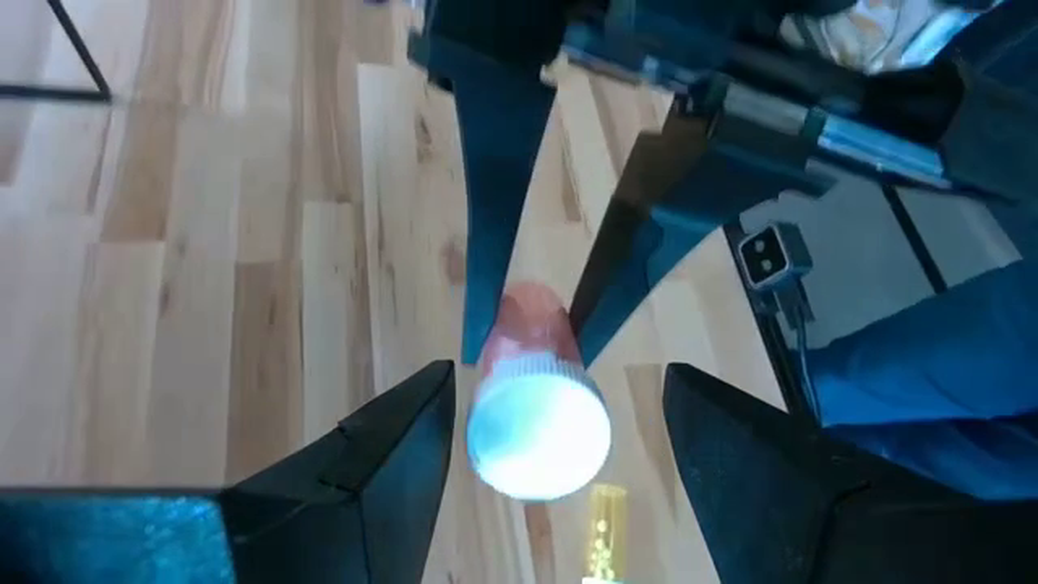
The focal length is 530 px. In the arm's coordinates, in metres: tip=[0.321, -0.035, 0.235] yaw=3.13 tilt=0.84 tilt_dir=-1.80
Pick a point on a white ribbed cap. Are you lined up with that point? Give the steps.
White ribbed cap: at (539, 419)
Spot straight below the gripper: (570, 388)
Error right in the picture ≈ -0.008 m
Error up in the picture ≈ -0.007 m
Picture right, in the arm's axes = (cos(yaw), sin(yaw)) = (cos(3.13), sin(3.13)) = (-1.000, 0.012)
Picture up, in the arm's axes = (-sin(yaw), cos(yaw)) = (-0.012, -1.000)
Move = error right * picture right + error up * picture up = -0.008 * (-1.000, 0.012) + (-0.007) * (-0.012, -1.000) = (0.008, 0.007) m
New position = tip + move = (0.321, -0.035) + (0.008, 0.007) = (0.329, -0.028) m
Length of the move = sqrt(0.008^2 + 0.007^2) = 0.011 m
Lined up (within 0.02 m)? 0.011 < 0.02, so yes
